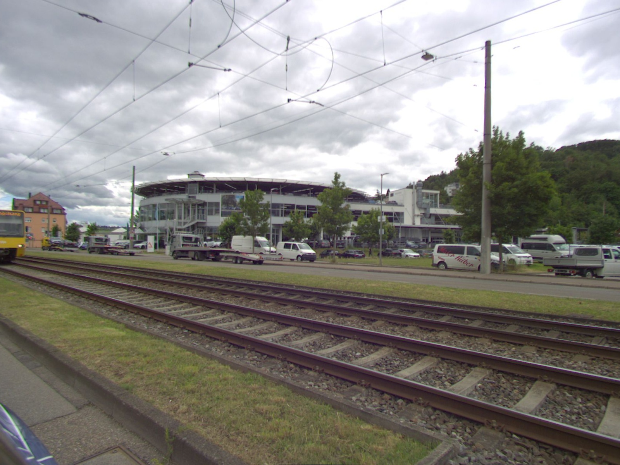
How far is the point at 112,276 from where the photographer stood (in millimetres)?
15587

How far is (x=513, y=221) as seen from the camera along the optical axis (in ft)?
78.3

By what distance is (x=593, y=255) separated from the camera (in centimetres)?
2062

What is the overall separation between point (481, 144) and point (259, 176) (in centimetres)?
5196

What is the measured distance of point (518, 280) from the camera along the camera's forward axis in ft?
49.1

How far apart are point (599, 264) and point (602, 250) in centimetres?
84

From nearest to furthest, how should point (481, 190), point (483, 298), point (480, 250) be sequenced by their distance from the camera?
point (483, 298)
point (481, 190)
point (480, 250)

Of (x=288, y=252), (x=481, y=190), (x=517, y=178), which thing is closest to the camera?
(x=517, y=178)

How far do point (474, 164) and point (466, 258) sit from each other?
7.01 m

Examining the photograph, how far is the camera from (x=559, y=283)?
558 inches

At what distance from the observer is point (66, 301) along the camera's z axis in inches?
324

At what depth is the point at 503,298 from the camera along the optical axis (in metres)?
8.50

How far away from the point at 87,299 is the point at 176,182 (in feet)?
233

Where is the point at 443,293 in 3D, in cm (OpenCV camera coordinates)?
(327, 146, 940)

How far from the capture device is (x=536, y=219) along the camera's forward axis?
22.0 m

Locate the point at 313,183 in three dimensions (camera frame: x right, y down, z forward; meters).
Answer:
(0.70, -9.30, 75.37)

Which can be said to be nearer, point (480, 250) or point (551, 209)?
point (551, 209)

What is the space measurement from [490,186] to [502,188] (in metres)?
0.57

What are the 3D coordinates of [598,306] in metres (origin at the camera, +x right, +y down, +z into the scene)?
(5.70, 1.42, 7.48)

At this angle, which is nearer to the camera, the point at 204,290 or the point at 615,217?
the point at 204,290

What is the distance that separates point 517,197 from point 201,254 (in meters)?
25.9

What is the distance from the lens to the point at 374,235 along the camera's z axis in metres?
51.0

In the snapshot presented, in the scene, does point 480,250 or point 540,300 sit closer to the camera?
point 540,300
